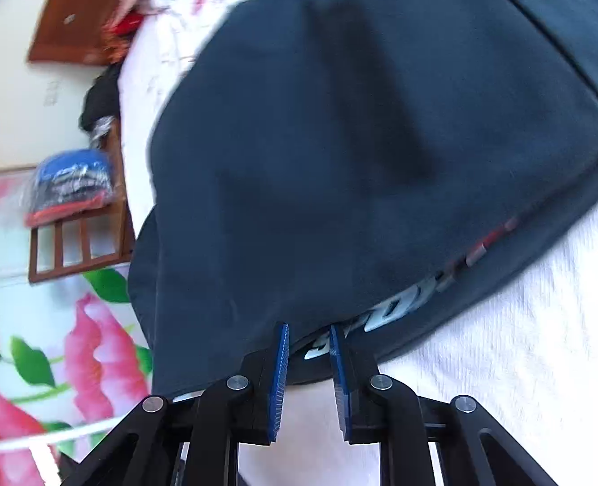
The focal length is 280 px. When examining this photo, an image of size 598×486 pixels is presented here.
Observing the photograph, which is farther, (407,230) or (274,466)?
(274,466)

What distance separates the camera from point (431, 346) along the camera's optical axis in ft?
0.35

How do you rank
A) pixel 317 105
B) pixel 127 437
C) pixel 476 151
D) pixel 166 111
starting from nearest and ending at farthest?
pixel 127 437 → pixel 476 151 → pixel 317 105 → pixel 166 111

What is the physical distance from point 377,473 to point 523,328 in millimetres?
124

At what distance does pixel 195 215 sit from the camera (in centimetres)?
15.6

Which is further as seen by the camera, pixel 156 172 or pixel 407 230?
pixel 156 172

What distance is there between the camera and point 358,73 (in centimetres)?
10.3

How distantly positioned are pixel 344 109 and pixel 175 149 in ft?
0.34

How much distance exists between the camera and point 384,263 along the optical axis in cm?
10.7

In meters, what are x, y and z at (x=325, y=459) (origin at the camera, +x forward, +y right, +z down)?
(0.149, 0.017, 0.150)

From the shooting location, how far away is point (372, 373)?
77 millimetres

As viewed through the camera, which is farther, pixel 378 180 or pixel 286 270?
pixel 286 270

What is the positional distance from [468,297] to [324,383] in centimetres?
10.0

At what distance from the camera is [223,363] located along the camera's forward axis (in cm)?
18.2

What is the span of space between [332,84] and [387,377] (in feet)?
0.40

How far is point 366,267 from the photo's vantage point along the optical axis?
0.11 m

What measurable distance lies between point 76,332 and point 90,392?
0.29 metres

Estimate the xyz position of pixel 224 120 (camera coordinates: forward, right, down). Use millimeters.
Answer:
(138, -41, -68)

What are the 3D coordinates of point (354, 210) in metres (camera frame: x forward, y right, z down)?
(0.115, 0.023, -0.014)

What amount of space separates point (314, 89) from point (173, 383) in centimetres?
24.5

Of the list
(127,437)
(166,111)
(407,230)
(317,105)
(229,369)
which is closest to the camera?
(127,437)

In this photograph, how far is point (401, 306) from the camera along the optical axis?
0.346 ft

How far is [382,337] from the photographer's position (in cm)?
11.0
